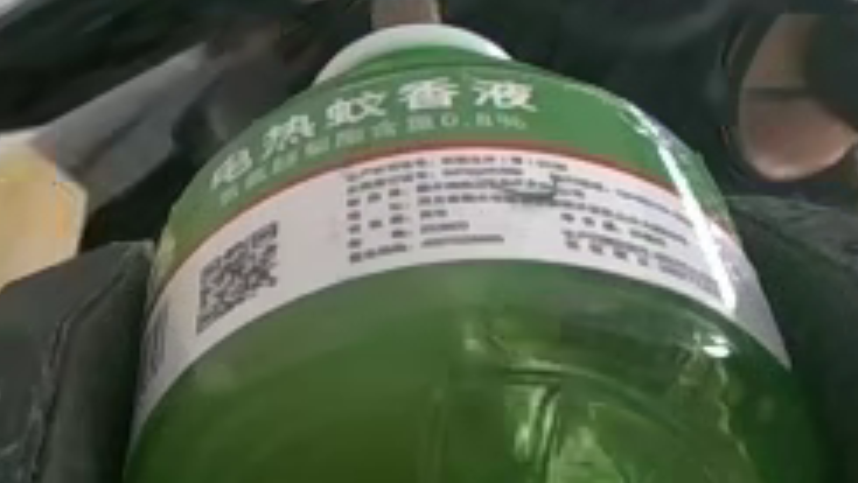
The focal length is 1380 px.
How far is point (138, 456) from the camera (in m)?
0.077
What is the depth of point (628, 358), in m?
0.071
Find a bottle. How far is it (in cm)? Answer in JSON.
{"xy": [460, 411], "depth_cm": 7.1}
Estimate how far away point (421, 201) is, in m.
0.076
